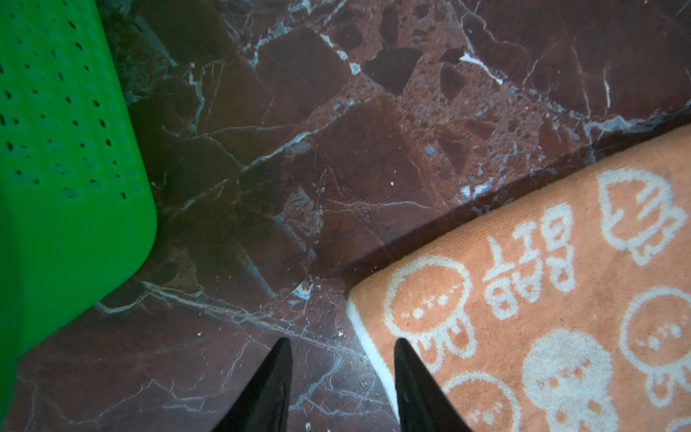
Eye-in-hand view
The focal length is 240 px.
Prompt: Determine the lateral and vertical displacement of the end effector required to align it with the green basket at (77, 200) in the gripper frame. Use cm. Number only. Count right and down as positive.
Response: -8.9, -5.5

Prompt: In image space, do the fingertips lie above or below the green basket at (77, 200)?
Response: below

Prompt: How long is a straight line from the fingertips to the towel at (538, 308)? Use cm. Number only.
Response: 12.1

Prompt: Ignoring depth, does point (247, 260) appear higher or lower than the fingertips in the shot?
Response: higher

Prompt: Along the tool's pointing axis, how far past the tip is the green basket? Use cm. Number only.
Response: 1.5

